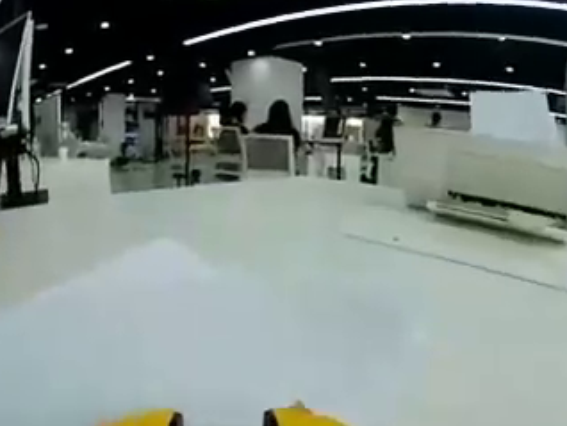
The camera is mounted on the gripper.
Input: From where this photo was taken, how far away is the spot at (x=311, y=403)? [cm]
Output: 14.4 cm.
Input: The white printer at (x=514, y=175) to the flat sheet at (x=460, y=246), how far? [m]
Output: 0.268 m.
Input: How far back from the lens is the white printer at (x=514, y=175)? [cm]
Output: 57.9 cm.
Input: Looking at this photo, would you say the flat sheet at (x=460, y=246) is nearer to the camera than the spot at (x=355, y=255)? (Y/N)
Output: N.
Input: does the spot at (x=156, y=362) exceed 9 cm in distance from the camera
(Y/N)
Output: Y.
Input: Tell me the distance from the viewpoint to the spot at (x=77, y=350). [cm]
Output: 16.1 cm.
